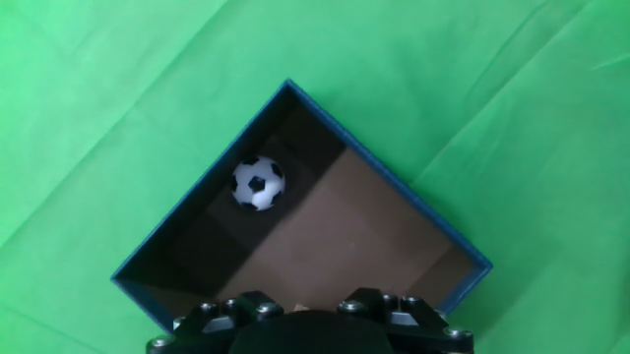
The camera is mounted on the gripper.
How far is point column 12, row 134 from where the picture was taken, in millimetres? 311 mm, roughly.
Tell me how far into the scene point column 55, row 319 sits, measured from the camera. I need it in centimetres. 31.5 cm, roughly.
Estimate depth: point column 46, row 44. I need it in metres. Around 0.308 m.
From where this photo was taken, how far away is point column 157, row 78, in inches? 12.1 in or so.
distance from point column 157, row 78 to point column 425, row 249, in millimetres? Roughly 219 mm.
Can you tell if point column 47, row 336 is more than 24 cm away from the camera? Yes.
